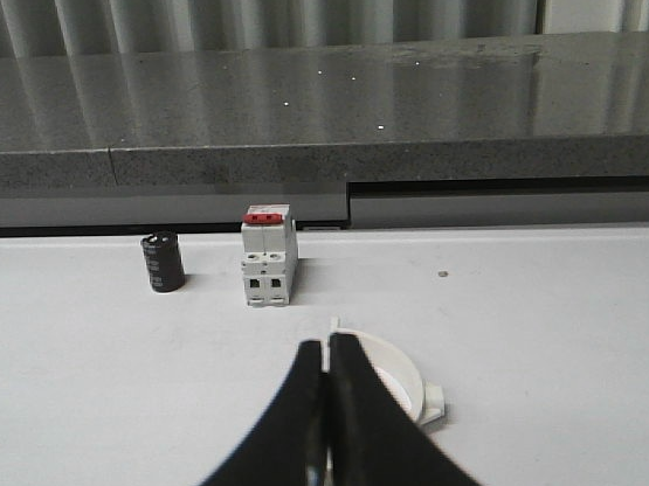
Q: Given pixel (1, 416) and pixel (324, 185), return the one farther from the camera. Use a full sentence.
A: Of pixel (1, 416) and pixel (324, 185), the one sitting further away is pixel (324, 185).
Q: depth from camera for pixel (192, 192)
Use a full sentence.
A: Pixel (192, 192) has a depth from the camera of 22.9 inches.
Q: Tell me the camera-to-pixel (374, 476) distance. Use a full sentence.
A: Pixel (374, 476) appears at a camera distance of 2.7 inches.
